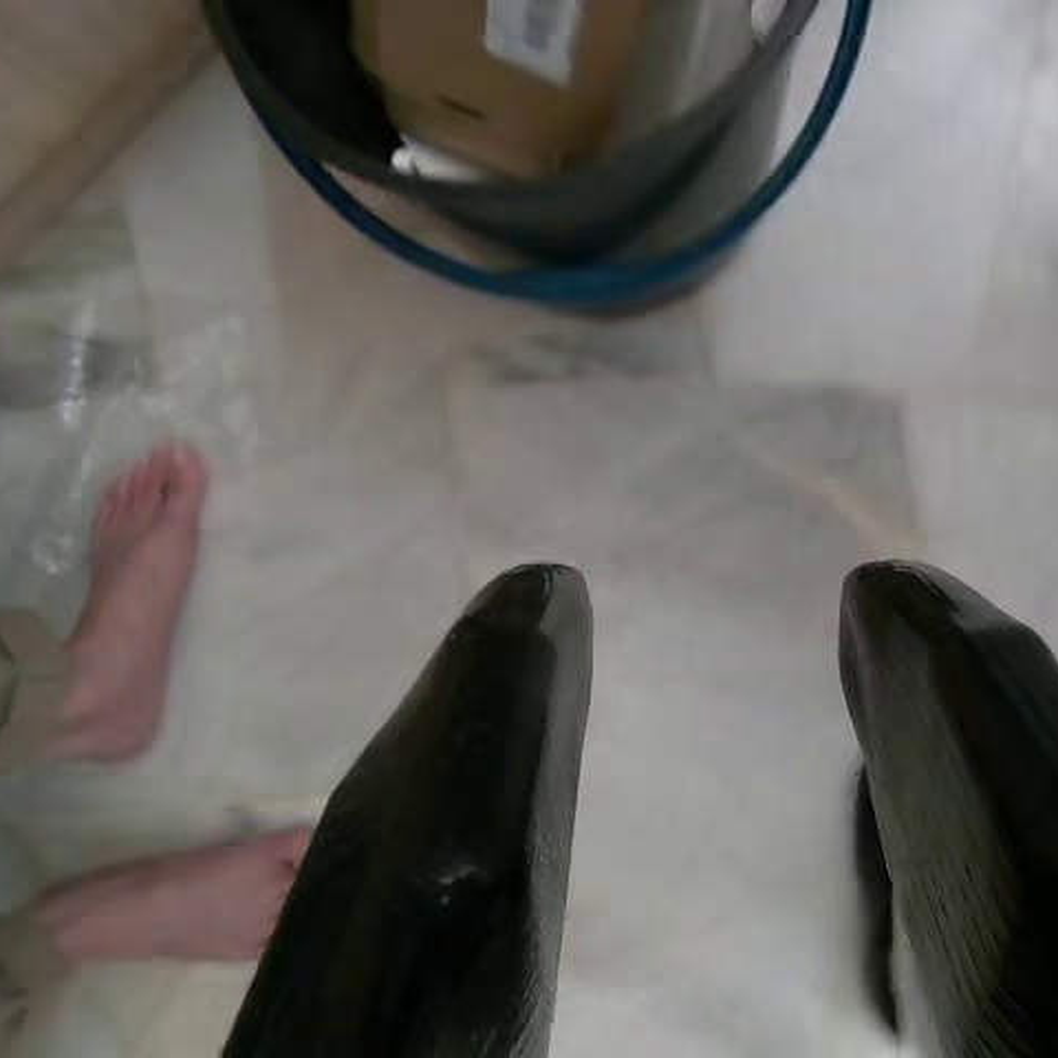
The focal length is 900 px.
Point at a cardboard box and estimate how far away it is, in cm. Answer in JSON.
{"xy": [510, 87], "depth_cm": 47.0}
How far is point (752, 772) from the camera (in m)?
0.596
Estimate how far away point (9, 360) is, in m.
0.746
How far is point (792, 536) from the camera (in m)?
0.603
